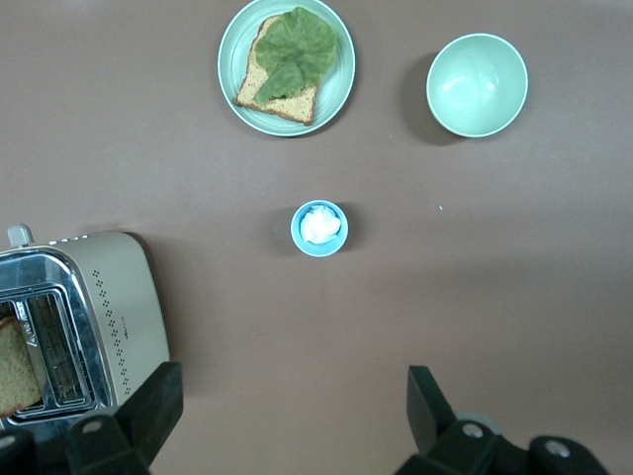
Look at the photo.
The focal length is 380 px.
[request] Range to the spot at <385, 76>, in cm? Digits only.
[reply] 56.9
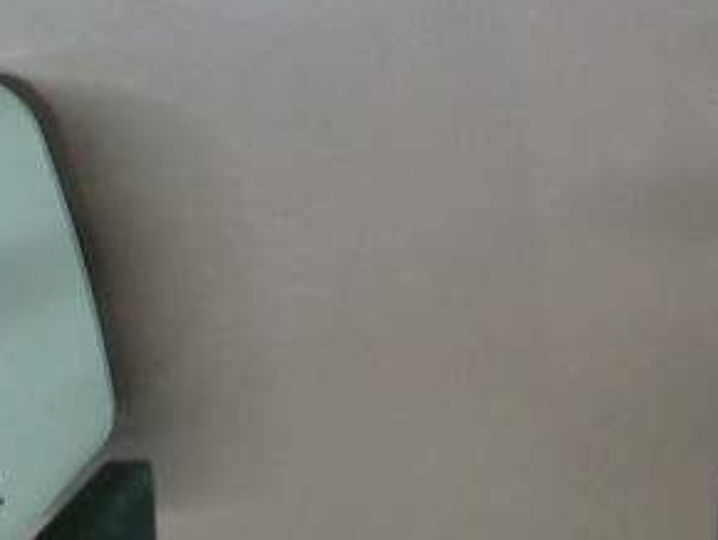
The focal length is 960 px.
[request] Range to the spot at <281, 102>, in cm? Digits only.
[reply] 56.4
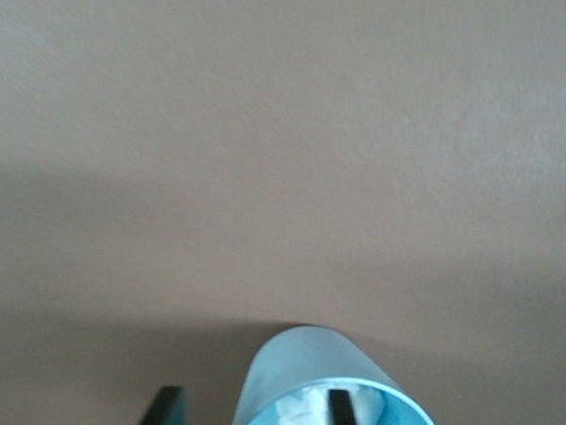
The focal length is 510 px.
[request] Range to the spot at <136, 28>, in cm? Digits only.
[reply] 21.9
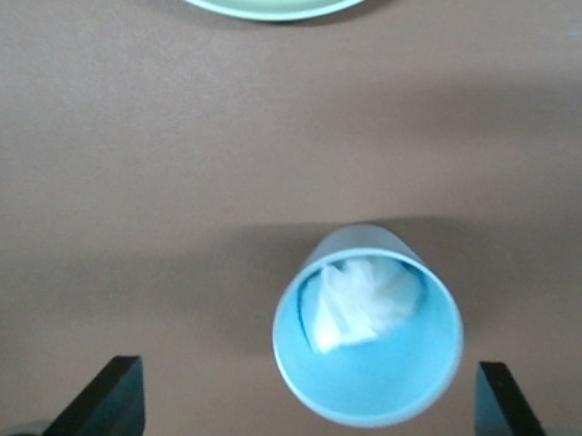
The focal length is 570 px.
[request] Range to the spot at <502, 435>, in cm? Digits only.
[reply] 12.4
